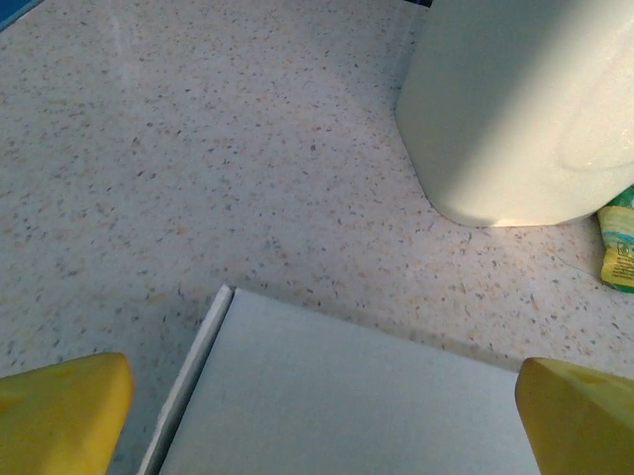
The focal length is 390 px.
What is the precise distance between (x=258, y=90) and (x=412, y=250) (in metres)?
0.155

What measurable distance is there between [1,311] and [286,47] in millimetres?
258

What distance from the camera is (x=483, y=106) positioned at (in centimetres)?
17.6

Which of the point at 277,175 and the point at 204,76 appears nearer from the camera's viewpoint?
the point at 277,175

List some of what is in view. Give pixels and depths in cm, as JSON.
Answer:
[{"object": "cream holder", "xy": [525, 99], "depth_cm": 15.7}, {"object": "white box", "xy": [347, 397], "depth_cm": 16.1}]

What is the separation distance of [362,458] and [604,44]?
0.175 m

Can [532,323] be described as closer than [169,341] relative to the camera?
No

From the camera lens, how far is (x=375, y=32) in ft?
1.118

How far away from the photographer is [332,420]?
0.155 metres

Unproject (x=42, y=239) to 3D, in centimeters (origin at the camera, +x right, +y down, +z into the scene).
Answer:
(-12.8, 0.1, 17.7)

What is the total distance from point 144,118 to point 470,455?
245 millimetres

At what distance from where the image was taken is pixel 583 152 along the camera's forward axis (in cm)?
17.5

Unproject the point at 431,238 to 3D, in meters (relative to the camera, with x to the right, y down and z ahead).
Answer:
(0.064, 0.001, 0.217)

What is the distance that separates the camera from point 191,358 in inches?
6.01

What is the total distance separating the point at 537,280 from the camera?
21.3 centimetres

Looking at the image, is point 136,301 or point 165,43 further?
point 165,43

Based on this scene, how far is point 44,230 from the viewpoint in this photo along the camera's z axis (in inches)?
7.10

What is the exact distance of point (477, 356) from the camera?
181mm
